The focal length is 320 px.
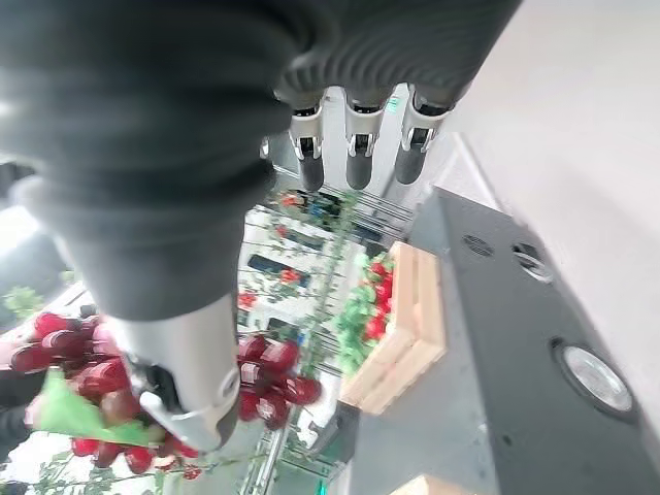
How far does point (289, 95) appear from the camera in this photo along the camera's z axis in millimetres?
123

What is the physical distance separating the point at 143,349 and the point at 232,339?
2.0 centimetres

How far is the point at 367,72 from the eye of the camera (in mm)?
80

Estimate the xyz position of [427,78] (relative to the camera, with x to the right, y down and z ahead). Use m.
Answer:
(0.029, -0.048, 0.085)

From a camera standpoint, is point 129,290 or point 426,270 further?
point 426,270

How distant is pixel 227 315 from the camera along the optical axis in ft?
0.255

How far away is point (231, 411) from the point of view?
9.2 centimetres

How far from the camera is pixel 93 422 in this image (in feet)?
0.577

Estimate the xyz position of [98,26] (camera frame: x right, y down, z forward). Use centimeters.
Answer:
(-2.8, -3.0, 4.2)

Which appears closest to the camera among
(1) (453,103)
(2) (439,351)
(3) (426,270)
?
(1) (453,103)

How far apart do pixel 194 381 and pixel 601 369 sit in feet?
3.565

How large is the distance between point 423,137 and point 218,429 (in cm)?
14.4

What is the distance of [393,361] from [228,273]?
936mm

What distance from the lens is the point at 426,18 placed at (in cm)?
6.8

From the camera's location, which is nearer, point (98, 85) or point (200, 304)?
point (98, 85)

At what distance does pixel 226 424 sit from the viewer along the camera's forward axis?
0.093m

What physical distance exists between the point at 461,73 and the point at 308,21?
45 millimetres

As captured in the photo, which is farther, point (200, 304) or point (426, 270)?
point (426, 270)

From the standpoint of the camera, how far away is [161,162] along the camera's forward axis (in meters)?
0.052

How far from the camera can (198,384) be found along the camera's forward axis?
3.08 inches

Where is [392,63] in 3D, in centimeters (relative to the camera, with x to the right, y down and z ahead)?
(1.8, -4.8, 7.8)

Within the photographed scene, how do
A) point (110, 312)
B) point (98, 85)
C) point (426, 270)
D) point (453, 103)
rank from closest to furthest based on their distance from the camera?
1. point (98, 85)
2. point (110, 312)
3. point (453, 103)
4. point (426, 270)

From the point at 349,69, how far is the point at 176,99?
47 millimetres
